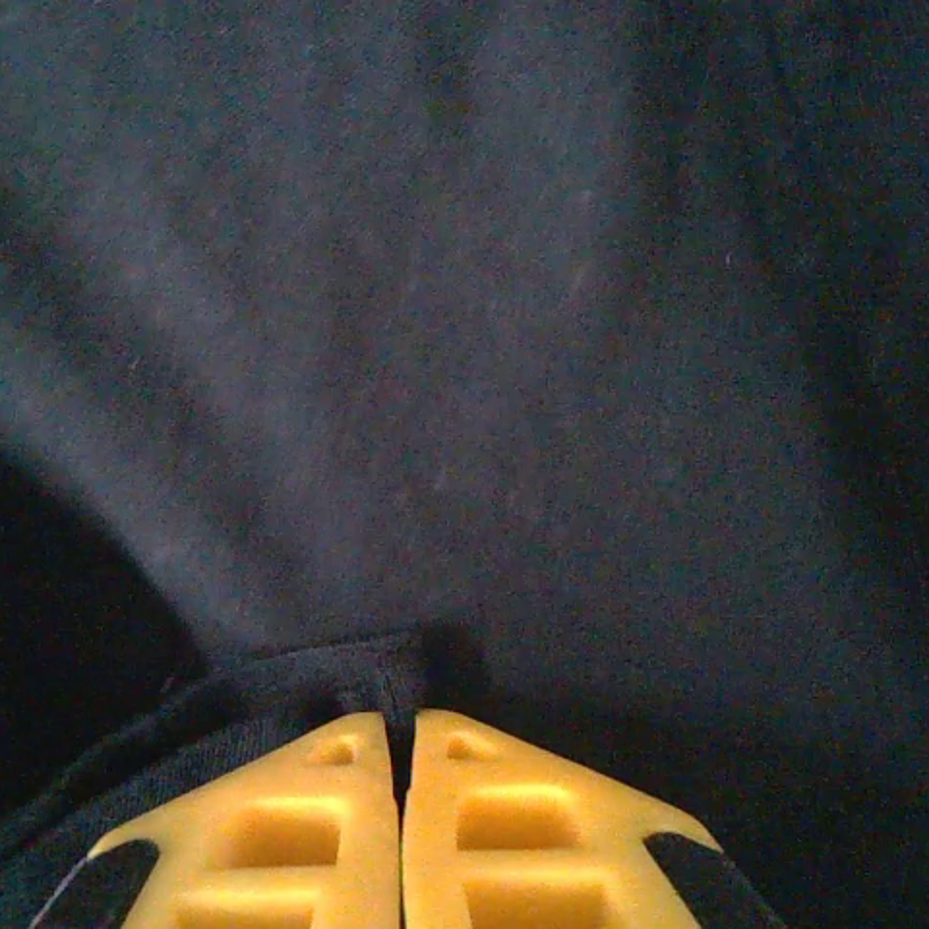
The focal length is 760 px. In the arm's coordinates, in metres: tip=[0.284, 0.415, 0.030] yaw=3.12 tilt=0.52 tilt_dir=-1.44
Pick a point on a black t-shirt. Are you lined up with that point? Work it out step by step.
Black t-shirt: pixel (306, 688)
Where the gripper would land: (402, 736)
Error right in the picture ≈ -0.012 m
Error up in the picture ≈ 0.007 m
Picture right, in the arm's axes = (cos(yaw), sin(yaw)) = (cos(3.12), sin(3.12)) = (-1.000, 0.022)
Picture up, in the arm's axes = (-sin(yaw), cos(yaw)) = (-0.022, -1.000)
Move = error right × picture right + error up × picture up = -0.012 × (-1.000, 0.022) + 0.007 × (-0.022, -1.000) = (0.012, -0.007) m
Target = tip + move = (0.284, 0.415) + (0.012, -0.007) = (0.296, 0.408) m
Length of the move = √(0.012² + (-0.007)²) = 0.014 m
Lined up (within 0.02 m)? 0.014 < 0.02, so yes
